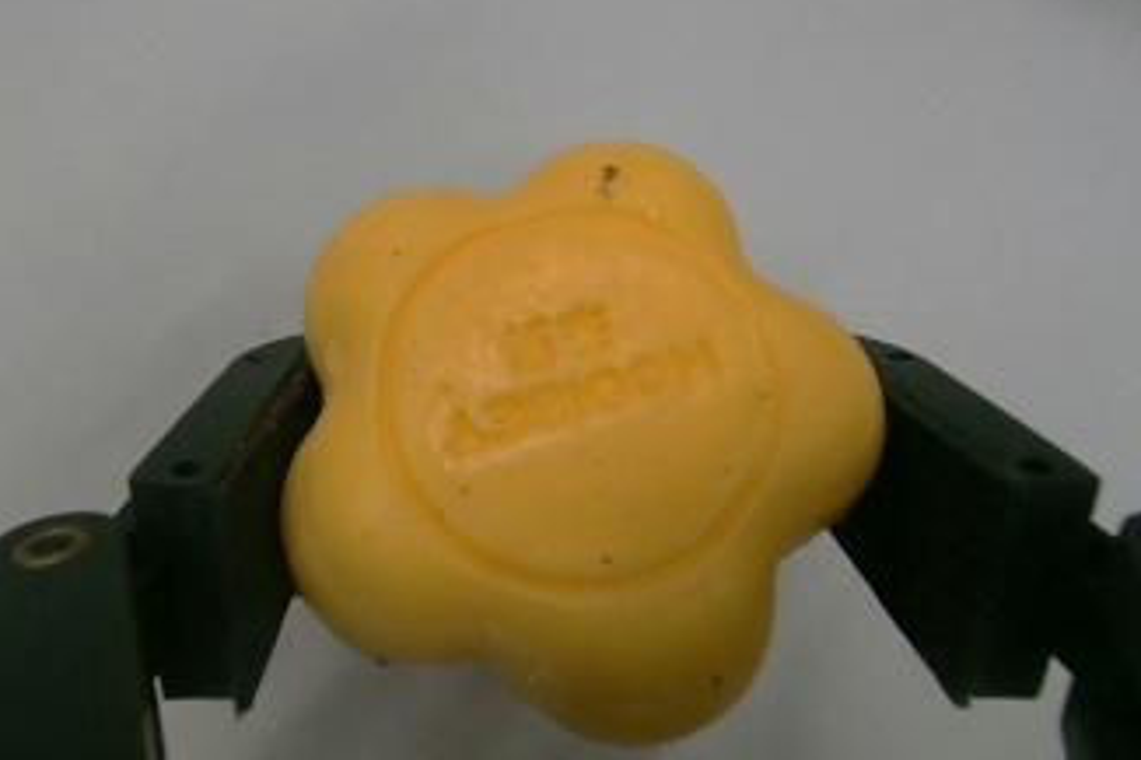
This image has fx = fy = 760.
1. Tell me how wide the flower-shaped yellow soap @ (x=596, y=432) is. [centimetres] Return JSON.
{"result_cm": 5.5}
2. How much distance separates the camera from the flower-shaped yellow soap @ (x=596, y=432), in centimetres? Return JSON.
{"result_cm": 6.6}
